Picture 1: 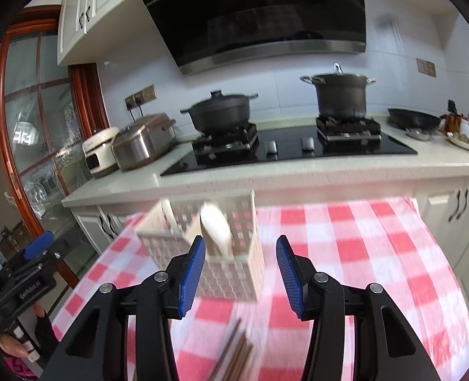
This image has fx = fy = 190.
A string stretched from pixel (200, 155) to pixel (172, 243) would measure 49.9 cm.
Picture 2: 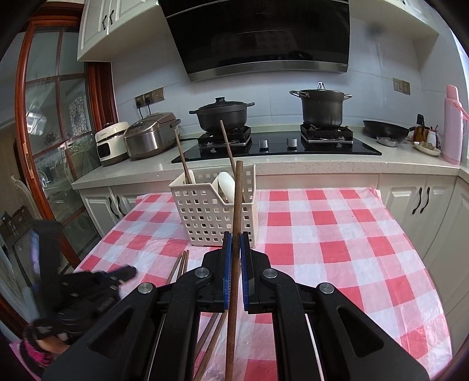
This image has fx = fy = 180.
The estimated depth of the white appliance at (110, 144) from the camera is 85.0 cm.
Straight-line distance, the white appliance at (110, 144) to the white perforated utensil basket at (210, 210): 92.9 cm.
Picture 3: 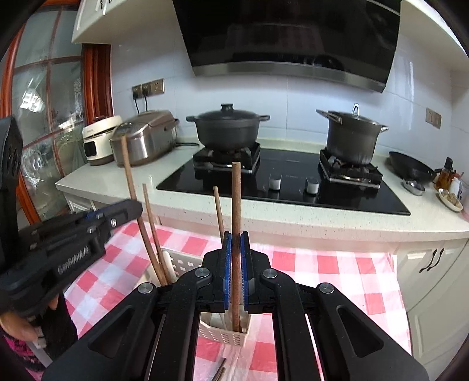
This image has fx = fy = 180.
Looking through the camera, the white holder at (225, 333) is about 17.9 cm away.
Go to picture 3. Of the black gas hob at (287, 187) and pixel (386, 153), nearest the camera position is the black gas hob at (287, 187).
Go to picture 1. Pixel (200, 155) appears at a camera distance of 66.8 cm.
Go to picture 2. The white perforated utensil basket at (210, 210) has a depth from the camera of 31.8 cm.
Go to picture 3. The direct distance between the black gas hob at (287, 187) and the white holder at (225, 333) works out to 41.0 cm.
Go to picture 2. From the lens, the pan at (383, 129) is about 67.2 cm away.
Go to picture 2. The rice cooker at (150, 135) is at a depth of 79.5 cm.
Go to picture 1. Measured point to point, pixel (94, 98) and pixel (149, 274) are 136.3 cm apart.
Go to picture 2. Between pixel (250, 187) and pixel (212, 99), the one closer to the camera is pixel (250, 187).
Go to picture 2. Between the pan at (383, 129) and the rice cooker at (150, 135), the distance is 121.1 cm.
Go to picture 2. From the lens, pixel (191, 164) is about 60.5 cm away.
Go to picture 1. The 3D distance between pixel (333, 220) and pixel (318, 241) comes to 7.5 cm.
